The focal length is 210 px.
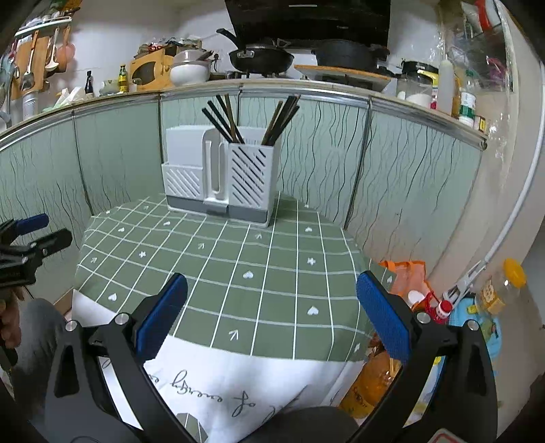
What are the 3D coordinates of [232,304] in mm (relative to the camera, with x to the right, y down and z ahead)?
(-51, 116, 262)

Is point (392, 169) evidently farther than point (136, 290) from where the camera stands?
Yes

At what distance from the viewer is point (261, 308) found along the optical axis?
0.260 m

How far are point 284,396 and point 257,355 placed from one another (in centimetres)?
6.0

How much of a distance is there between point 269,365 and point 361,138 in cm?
63.3

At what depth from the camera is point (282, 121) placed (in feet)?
0.993

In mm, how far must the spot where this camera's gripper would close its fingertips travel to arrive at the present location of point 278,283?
182

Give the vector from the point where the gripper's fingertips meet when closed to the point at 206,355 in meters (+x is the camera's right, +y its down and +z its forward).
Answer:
(-0.074, 0.121, 0.064)

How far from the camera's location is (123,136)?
0.686 meters

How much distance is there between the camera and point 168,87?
3.052 ft

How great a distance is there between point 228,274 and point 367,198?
1.757 feet

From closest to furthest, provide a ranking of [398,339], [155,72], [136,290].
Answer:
[398,339] → [136,290] → [155,72]

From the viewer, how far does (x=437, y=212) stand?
556 mm

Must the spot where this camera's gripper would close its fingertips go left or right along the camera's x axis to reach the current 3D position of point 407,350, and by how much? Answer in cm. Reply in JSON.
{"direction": "right", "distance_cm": 5.0}

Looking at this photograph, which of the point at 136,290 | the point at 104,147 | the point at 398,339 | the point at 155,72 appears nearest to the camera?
the point at 398,339

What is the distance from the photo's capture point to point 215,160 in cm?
37.5

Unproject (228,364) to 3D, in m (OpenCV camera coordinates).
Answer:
(-0.046, 0.163, 0.188)

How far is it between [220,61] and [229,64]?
0.084 metres

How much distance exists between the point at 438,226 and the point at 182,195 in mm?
811

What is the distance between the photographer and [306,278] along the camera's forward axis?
1.024 feet

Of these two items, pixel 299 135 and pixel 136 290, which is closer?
pixel 136 290

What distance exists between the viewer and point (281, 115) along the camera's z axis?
29.5cm

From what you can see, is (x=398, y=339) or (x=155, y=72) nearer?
(x=398, y=339)

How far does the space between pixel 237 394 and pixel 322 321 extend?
5.60 inches

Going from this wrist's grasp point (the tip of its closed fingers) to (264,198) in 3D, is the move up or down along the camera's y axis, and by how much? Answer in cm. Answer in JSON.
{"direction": "up", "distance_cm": 7.3}

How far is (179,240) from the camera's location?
362mm

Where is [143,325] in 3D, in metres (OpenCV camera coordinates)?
(-0.051, 0.043, 0.064)
